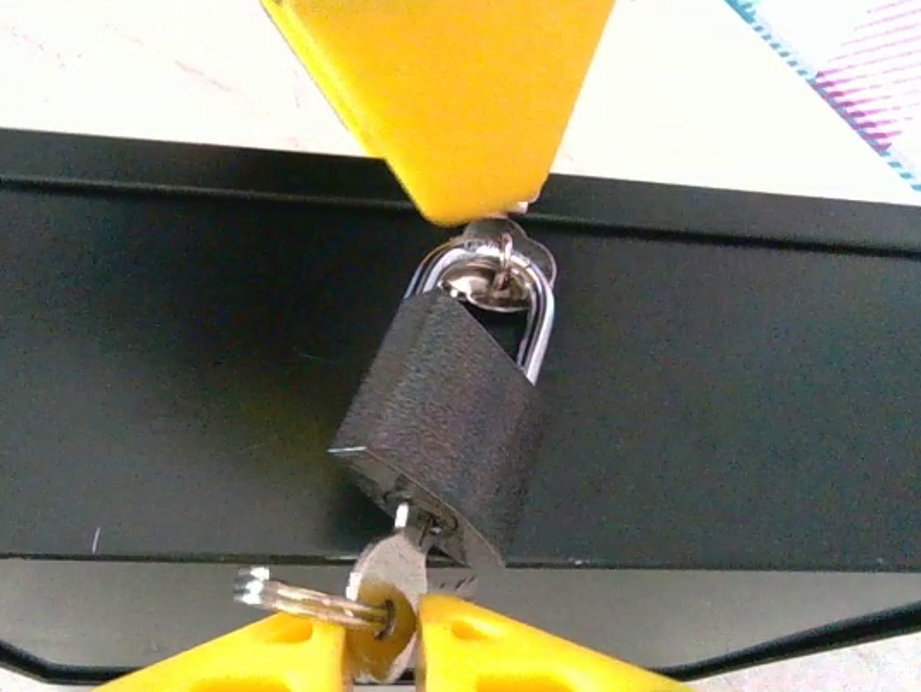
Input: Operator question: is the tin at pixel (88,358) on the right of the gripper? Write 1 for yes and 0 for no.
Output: 0
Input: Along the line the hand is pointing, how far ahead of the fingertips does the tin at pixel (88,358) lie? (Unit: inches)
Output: Around 1.5in forward.
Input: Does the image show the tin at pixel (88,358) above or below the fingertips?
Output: The tin at pixel (88,358) appears above the fingertips in the image.
